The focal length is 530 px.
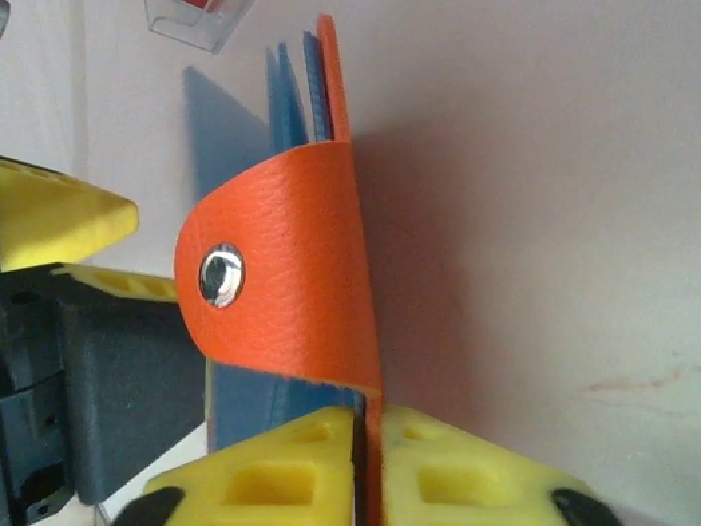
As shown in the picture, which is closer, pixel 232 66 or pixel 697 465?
pixel 697 465

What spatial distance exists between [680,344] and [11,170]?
0.747 feet

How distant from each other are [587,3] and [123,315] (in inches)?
4.63

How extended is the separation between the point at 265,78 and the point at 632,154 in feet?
0.505

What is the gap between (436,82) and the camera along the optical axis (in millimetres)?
127

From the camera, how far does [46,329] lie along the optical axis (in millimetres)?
119

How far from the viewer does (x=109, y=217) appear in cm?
23.7

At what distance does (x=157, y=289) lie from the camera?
146 mm

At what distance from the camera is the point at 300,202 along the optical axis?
0.079 metres

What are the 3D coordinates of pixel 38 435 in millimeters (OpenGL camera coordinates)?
(-75, -42, -128)

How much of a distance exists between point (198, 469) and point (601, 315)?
0.072 m

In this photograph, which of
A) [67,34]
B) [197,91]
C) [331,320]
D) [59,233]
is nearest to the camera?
[331,320]

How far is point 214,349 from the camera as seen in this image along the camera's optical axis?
84 mm

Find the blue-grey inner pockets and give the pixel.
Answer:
(285, 98)

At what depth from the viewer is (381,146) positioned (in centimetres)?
14.7

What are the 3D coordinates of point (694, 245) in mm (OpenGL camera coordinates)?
(54, 3, -81)

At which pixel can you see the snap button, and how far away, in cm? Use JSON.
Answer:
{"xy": [218, 275], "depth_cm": 8.4}

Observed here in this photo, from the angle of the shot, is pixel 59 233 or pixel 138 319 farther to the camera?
pixel 59 233

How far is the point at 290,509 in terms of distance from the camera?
2.43 inches
